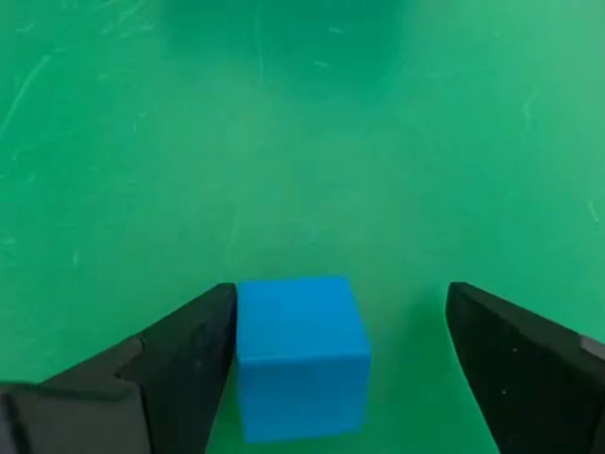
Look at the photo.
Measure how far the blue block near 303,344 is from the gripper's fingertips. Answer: Around 1.0 in.
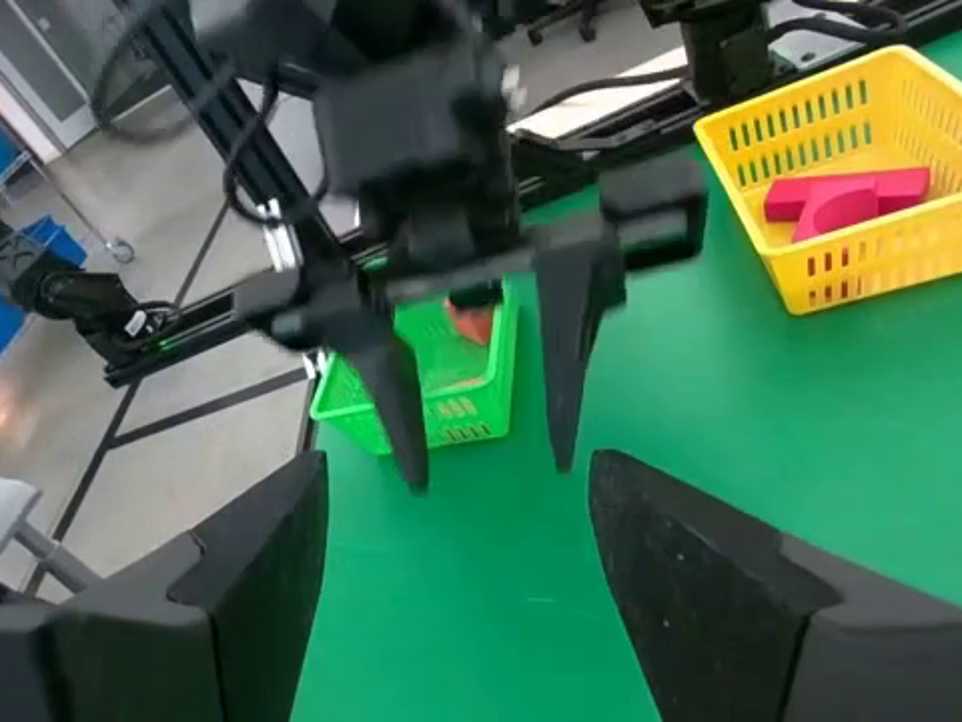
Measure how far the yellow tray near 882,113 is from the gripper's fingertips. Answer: Around 16.3 in.
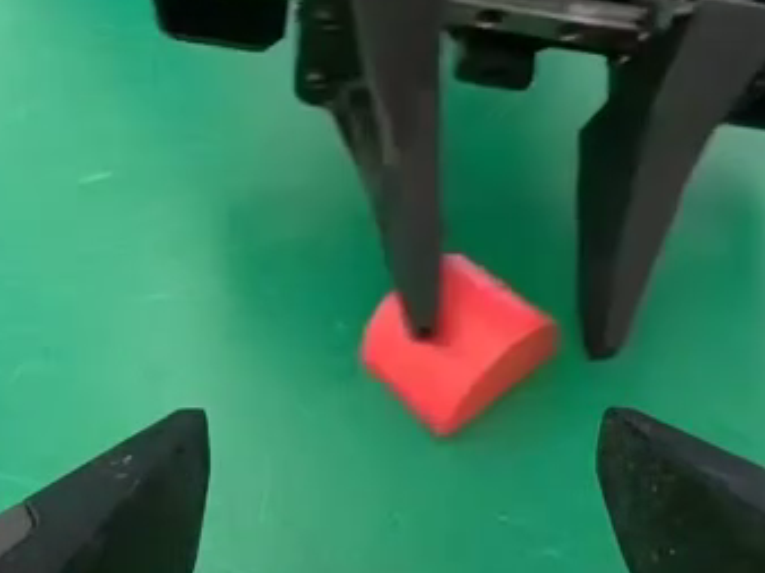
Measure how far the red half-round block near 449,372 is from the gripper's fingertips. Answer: Around 2.1 in.
